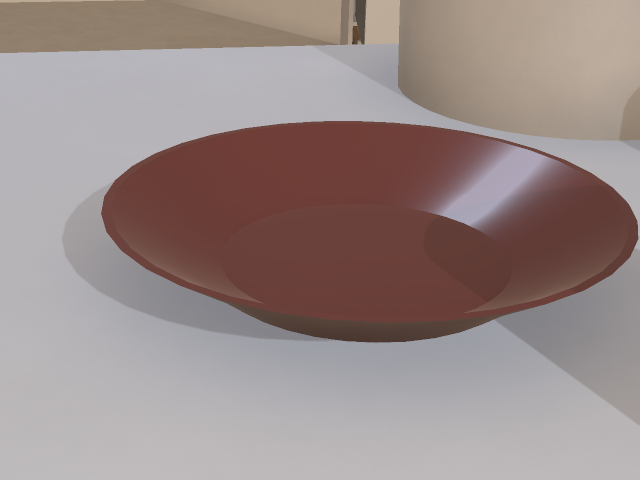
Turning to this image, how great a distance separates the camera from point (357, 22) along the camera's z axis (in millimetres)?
1471

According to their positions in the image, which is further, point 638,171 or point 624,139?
point 624,139

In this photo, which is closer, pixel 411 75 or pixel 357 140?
pixel 357 140

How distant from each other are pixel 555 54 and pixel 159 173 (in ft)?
0.631

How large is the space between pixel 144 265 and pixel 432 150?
14.9 cm

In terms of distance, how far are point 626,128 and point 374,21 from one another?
2.663 feet

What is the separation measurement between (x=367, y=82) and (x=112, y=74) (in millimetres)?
130

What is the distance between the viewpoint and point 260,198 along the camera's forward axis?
39.6 cm

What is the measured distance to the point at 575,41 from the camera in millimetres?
473

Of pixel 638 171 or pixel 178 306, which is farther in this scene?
pixel 638 171

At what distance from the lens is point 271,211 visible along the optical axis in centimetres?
39.3

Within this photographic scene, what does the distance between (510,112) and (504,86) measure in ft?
0.039

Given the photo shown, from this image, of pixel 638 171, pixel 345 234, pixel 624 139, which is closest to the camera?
pixel 345 234

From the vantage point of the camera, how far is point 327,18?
13.271ft

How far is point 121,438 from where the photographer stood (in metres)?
0.270

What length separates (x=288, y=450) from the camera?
267mm

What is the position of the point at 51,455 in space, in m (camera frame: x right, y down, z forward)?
(-0.063, 0.051, 0.263)

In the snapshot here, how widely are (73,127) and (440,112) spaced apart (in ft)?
0.548

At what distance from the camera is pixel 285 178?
407 mm

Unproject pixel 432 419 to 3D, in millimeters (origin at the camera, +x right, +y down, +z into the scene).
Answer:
(28, 45, 281)

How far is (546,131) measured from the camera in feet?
1.616

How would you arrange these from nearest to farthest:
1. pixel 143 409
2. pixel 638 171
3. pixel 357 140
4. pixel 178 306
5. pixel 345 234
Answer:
pixel 143 409, pixel 178 306, pixel 345 234, pixel 357 140, pixel 638 171

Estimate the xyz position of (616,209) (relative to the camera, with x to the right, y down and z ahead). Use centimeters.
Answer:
(9.4, -1.0, 35.3)
